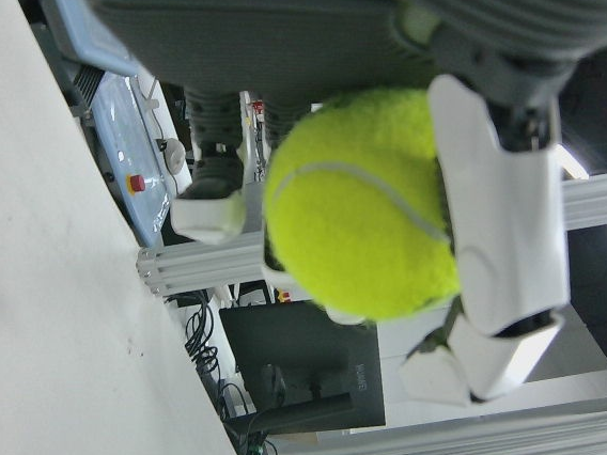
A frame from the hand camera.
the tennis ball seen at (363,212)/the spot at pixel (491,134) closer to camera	the spot at pixel (491,134)
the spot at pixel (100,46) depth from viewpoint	0.587 m
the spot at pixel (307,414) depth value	1.099 m
